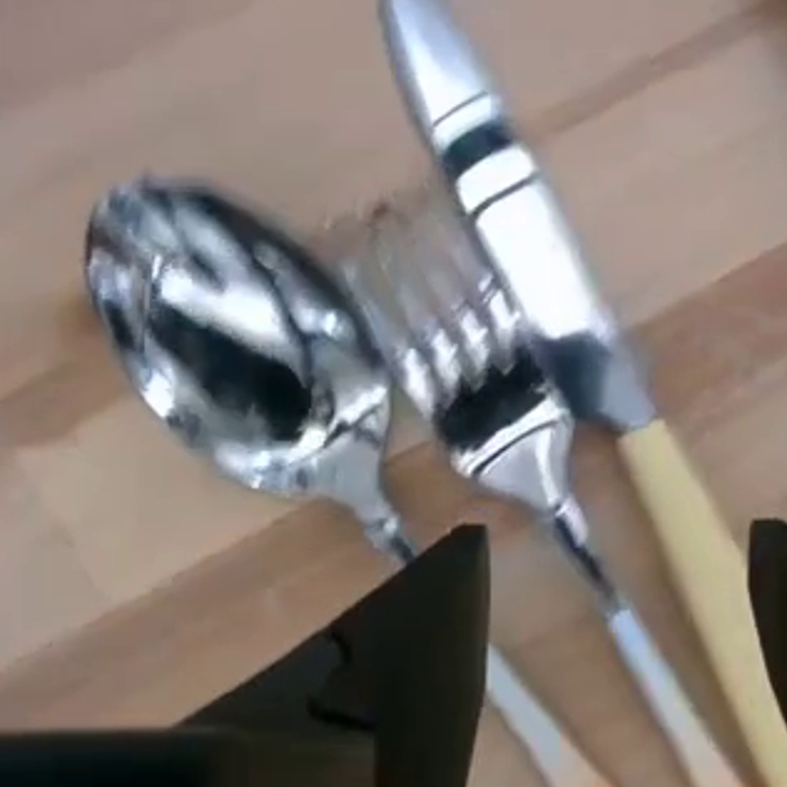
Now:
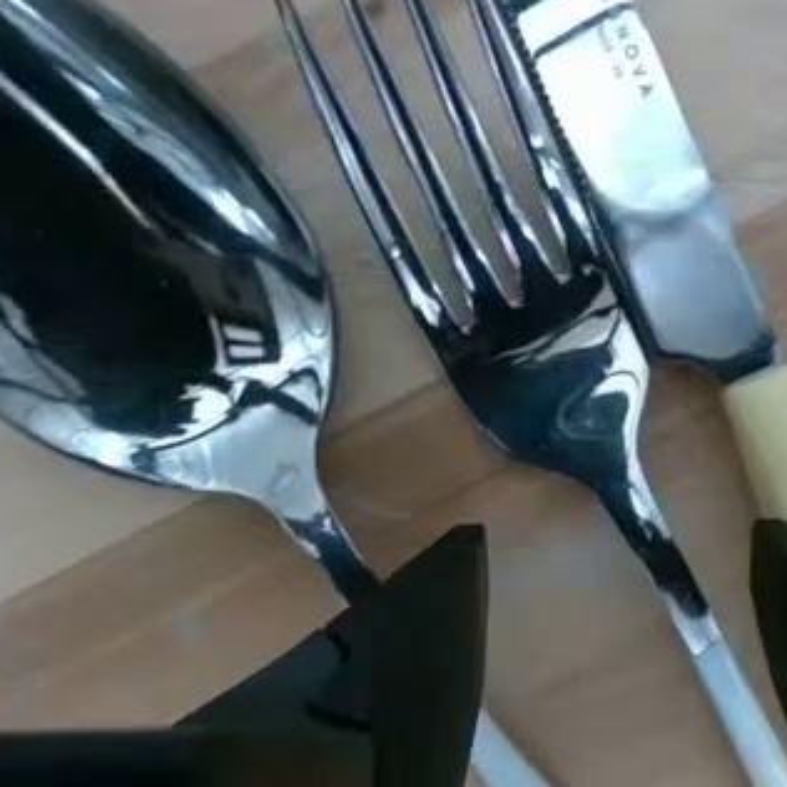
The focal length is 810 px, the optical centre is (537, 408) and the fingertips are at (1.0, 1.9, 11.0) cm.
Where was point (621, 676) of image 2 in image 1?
[566, 643]
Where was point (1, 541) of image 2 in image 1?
[170, 537]
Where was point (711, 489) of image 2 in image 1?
[619, 508]
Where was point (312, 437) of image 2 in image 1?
[377, 457]
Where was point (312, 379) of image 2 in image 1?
[376, 417]
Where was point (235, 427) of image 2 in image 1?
[330, 449]
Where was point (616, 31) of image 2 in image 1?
[536, 203]
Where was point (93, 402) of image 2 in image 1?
[247, 438]
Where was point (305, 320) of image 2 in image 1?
[371, 379]
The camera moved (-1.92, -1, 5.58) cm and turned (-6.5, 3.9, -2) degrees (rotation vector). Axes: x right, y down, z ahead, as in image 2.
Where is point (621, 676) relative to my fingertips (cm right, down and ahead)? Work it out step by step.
Same point in image 1: (566, 643)
Lens distortion: small
With the camera's turn undone = (566, 643) rotated by (6.5, -3.9, 2) degrees = (504, 546)
Parallax in y = 546 − 676 = -130 px
Pixels from centre = 546 − 408 = 138 px
Depth = (focal length × move down − pixels from centre × move ahead) ÷ parallax = (810 × (-1) − 138 × 5.58) ÷ (-130) = (-810 − 770.04) ÷ (-130) = -1580.04 ÷ (-130) = 12.2 cm
Right of the camera = (x − centre x) × depth ÷ focal length = (621 − 537) × 12.2 ÷ 810 = 1.3 cm
Down from the camera = (y − centre y) × depth ÷ focal length = (676 − 408) × 12.2 ÷ 810 = 4.0 cm
From the fingertips = (right, down, depth) − fingertips = (1.3, 4.0, 12.2) − (1.0, 1.9, 11.0) = (0.3, 2.1, 1.2) cm
If I closed now, would that point be between the fingertips? no
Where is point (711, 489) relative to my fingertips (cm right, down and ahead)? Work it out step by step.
Same point in image 1: (619, 508)
Lens distortion: small
With the camera's turn undone = (619, 508) rotated by (6.5, -3.9, 2) degrees = (561, 417)
Parallax in x = 561 − 711 = -150 px
Pixels from centre = 561 − 537 = 24 px
Depth = (focal length × move right − pixels from centre × move ahead) ÷ parallax = (810 × (-1.92) − 24 × 5.58) ÷ (-150) = (-1555.2 − 133.92) ÷ (-150) = -1689.12 ÷ (-150) = 11.3 cm
Right of the camera = (x − centre x) × depth ÷ focal length = (711 − 537) × 11.3 ÷ 810 = 2.4 cm
Down from the camera = (y − centre y) × depth ÷ focal length = (489 − 408) × 11.3 ÷ 810 = 1.1 cm
From the fingertips = (right, down, depth) − fingertips = (2.4, 1.1, 11.3) − (1.0, 1.9, 11.0) = (1.4, -0.8, 0.3) cm
If I closed now, would that point be between the fingertips? maybe
